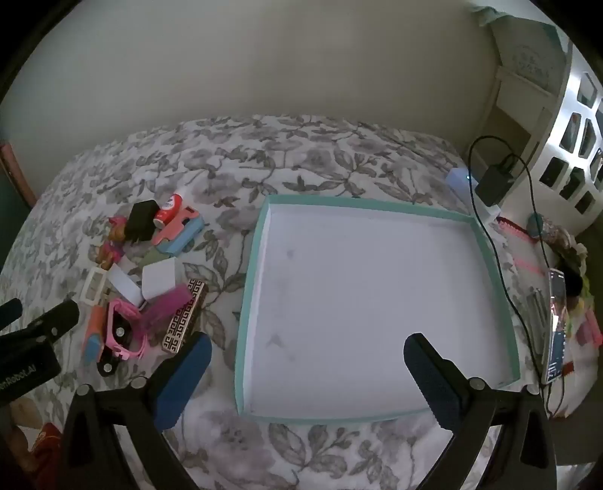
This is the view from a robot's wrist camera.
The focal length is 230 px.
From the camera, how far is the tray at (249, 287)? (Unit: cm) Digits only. 20.3
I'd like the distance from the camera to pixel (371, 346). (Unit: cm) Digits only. 20.3
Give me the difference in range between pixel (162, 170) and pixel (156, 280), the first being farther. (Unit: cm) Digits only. 13.2
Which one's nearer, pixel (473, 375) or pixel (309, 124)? pixel (473, 375)
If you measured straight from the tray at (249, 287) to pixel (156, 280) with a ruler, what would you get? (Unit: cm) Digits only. 10.3
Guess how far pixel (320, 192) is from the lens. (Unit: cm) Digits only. 31.0
